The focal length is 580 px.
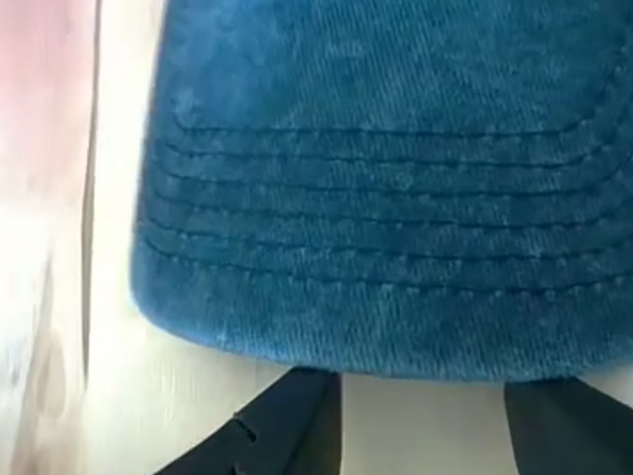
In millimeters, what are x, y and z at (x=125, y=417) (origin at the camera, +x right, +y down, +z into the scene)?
(-48, 45, 147)

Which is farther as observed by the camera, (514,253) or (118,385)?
(118,385)

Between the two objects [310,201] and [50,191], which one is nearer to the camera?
[310,201]

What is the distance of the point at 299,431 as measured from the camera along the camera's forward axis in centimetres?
7.0

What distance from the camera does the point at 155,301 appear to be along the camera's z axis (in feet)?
0.40

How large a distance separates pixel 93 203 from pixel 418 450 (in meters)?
0.11

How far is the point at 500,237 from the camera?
0.337ft

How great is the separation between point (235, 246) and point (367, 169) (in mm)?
30

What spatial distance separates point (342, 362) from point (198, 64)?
7.5 centimetres

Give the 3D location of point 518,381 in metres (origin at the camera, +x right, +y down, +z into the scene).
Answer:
(0.034, 0.024, 0.093)

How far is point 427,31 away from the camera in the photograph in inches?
4.62

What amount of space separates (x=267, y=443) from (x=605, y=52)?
9.5cm

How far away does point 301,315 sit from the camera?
0.11 metres

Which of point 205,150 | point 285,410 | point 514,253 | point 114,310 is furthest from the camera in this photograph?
point 114,310

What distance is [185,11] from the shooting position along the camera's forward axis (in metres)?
0.14

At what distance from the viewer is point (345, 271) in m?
0.11

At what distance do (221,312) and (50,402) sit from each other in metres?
0.07

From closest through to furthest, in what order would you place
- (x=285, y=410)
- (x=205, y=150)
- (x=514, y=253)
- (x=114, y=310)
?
(x=285, y=410)
(x=514, y=253)
(x=205, y=150)
(x=114, y=310)

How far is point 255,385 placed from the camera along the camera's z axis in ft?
0.45

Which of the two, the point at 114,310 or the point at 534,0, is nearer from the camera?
the point at 534,0

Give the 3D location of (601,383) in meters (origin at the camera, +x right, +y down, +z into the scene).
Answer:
(0.059, 0.030, 0.112)

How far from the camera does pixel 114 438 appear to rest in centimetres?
14.7
